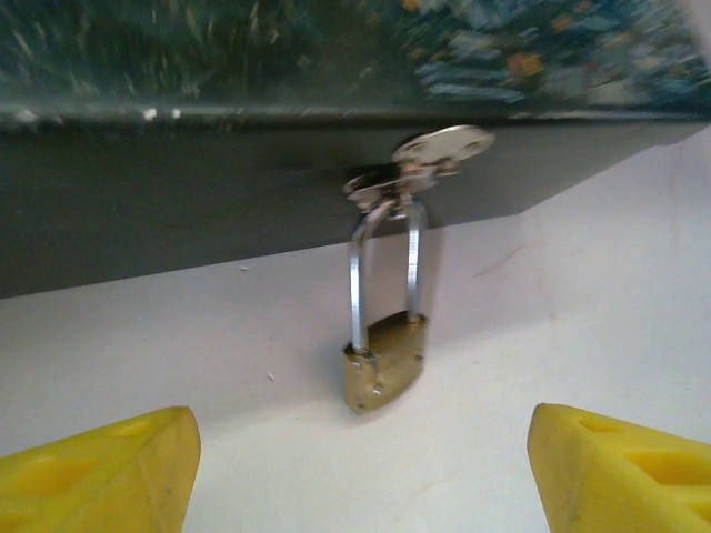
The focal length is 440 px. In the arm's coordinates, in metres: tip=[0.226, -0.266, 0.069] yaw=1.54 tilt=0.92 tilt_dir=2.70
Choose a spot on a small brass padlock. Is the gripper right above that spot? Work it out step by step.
Small brass padlock: at (386, 361)
Going straight down, the gripper lands at: (288, 425)
Error right in the image ~ 0.021 m
Error up in the image ~ 0.018 m
Image right, in the arm's axes = (cos(yaw), sin(yaw)) = (cos(1.54), sin(1.54)) = (0.031, 1.000)
Image up, in the arm's axes = (-sin(yaw), cos(yaw)) = (-1.000, 0.031)
Move = error right * image right + error up * image up = 0.021 * (0.031, 1.000) + 0.018 * (-1.000, 0.031) = (-0.017, 0.022) m
Goal = tip + move = (0.226, -0.266) + (-0.017, 0.022) = (0.209, -0.244) m
Distance to move = sqrt((-0.017)**2 + 0.022**2) = 0.028 m
Lined up (within 0.02 m)? 0.028 >= 0.02, so no
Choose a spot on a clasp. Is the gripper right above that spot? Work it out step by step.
Clasp: at (428, 156)
Going straight down, the gripper lands at: (288, 425)
Error right in the image ~ 0.001 m
Error up in the image ~ 0.053 m
Image right, in the arm's axes = (cos(yaw), sin(yaw)) = (cos(1.54), sin(1.54)) = (0.031, 1.000)
Image up, in the arm's axes = (-sin(yaw), cos(yaw)) = (-1.000, 0.031)
Move = error right * image right + error up * image up = 0.001 * (0.031, 1.000) + 0.053 * (-1.000, 0.031) = (-0.053, 0.003) m
Goal = tip + move = (0.226, -0.266) + (-0.053, 0.003) = (0.173, -0.263) m
Distance to move = sqrt((-0.053)**2 + 0.003**2) = 0.053 m
Lined up (within 0.02 m)? 0.053 >= 0.02, so no
